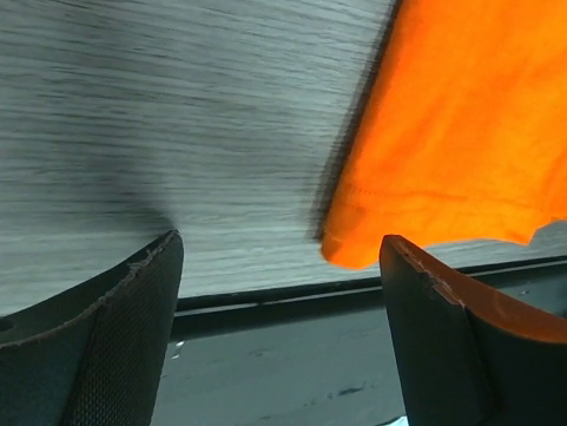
> Quick check: how far is the surface at column 243, row 231 from the surface at column 544, row 13? Use a full sentence.
Measured in 3D, the distance from the surface at column 243, row 231 to the surface at column 544, row 13 is 13.4 cm.
> i need the depth for the surface at column 32, row 143
Use a full sentence.
The distance between the lens and the surface at column 32, row 143 is 11.6 cm.
> Which is closer to the camera if you compare the surface at column 243, row 231 and the surface at column 453, row 402? Use a full sentence.
Between the surface at column 243, row 231 and the surface at column 453, row 402, the one more in the foreground is the surface at column 453, row 402.
> Could you tell me how far apart the surface at column 25, row 359 and the surface at column 449, row 80 really are? Use a full sentence.
From the surface at column 25, row 359 to the surface at column 449, row 80 it is 14.7 cm.
> Between the surface at column 461, row 360 and the surface at column 32, row 143, how far is it? Use a full sentence.
The estimated distance from the surface at column 461, row 360 to the surface at column 32, row 143 is 10.9 cm.
